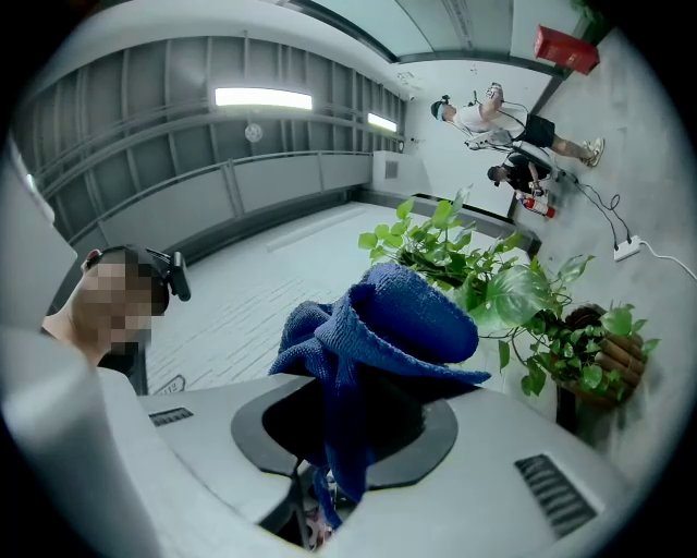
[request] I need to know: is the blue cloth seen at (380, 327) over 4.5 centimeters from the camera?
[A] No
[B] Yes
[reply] [B]
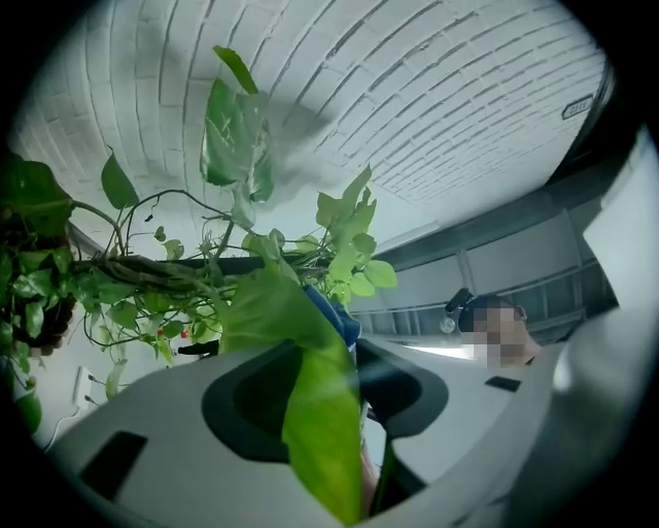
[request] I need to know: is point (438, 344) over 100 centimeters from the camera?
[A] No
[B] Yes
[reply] [B]
